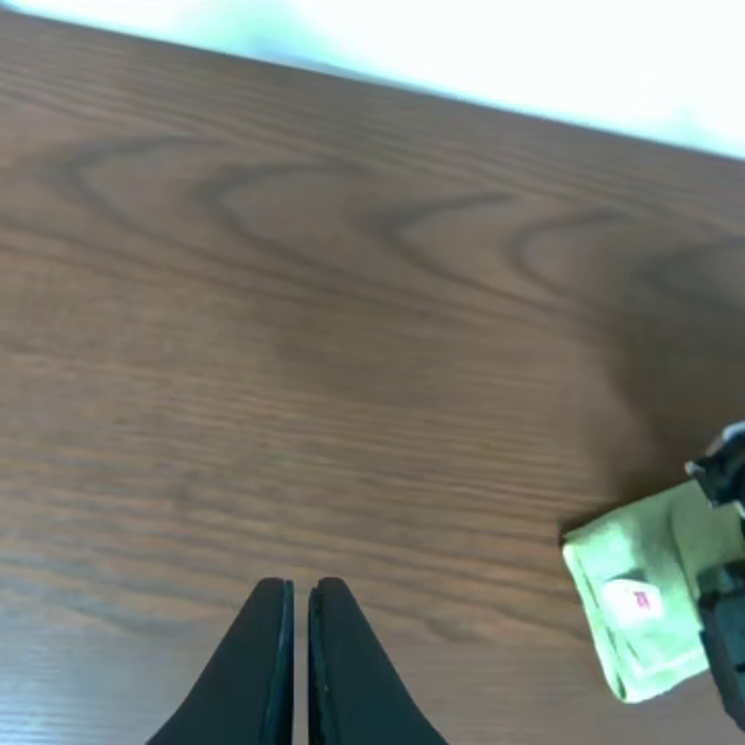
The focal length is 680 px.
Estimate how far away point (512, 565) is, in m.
0.40
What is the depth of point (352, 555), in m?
0.38
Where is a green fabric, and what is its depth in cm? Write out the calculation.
Pixel: (661, 539)
Opposite edges: (637, 504), (699, 670)
Size in the image = sqrt((699 - 637)^2 + (670 - 504)^2) = 177 px
Actual size: about 10.4 cm
Distance = focal length * actual size / size in the image = 680 * 10.4 / 177 = 40.0 cm
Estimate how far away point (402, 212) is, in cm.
43.8
